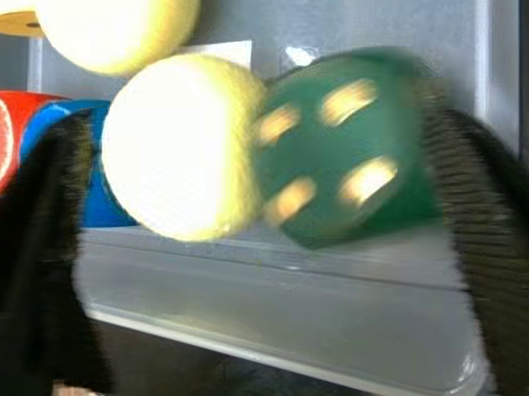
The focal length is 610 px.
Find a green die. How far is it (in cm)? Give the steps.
Location: (337, 142)
Opposite edges: (328, 56), (368, 235)
Apparent span = sqrt((368 - 328)^2 + (235 - 56)^2) = 183 px
Actual span ≈ 5.1 cm
Distance = focal length * actual span / apparent span = 610 * 5.1 / 183 = 17.0 cm
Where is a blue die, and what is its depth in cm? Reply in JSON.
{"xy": [106, 215], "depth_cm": 23.2}
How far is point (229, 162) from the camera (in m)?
0.187
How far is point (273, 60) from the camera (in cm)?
23.9
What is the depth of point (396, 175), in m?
0.153
